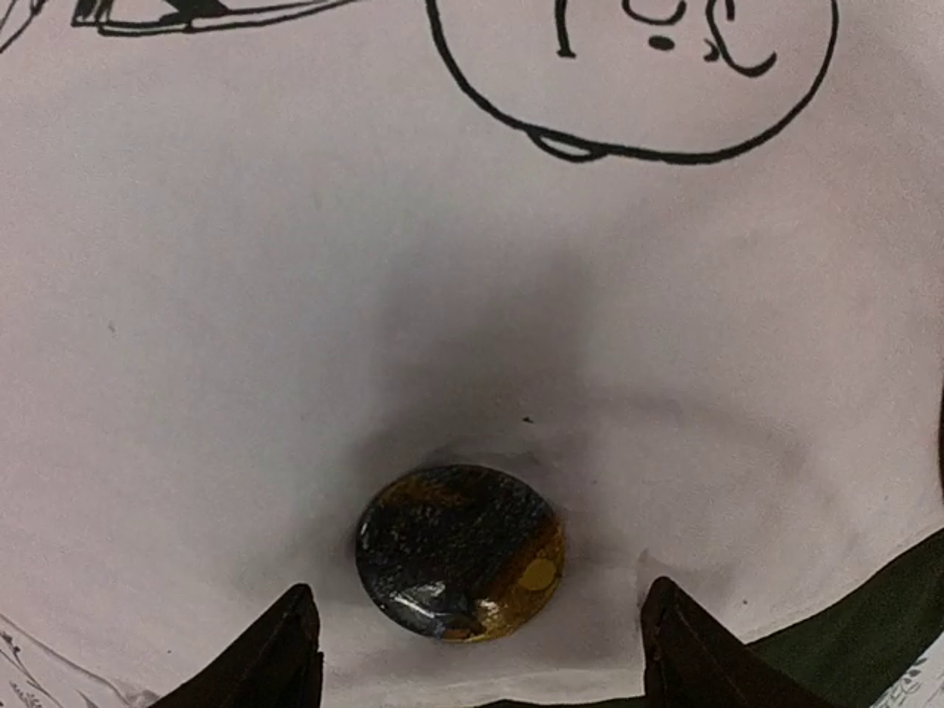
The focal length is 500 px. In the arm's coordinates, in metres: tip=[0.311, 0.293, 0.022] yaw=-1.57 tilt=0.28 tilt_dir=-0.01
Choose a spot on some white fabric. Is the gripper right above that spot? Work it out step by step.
White fabric: pixel (292, 276)
Going straight down, the gripper lands at: (479, 597)
Offset right in the picture ≈ -0.035 m
Offset up in the picture ≈ 0.067 m
Picture right, in the arm's axes = (cos(yaw), sin(yaw)) = (cos(-1.57), sin(-1.57)) = (0.001, -1.000)
Picture up, in the arm's axes = (-sin(yaw), cos(yaw)) = (1.000, 0.001)
Move = offset right × picture right + offset up × picture up = -0.035 × (0.001, -1.000) + 0.067 × (1.000, 0.001) = (0.067, 0.035) m
New position = tip + move = (0.311, 0.293) + (0.067, 0.035) = (0.378, 0.328) m
Distance to move = √(0.067² + 0.035²) = 0.076 m
Lined up (within 0.02 m)? 0.076 ≥ 0.02, so no
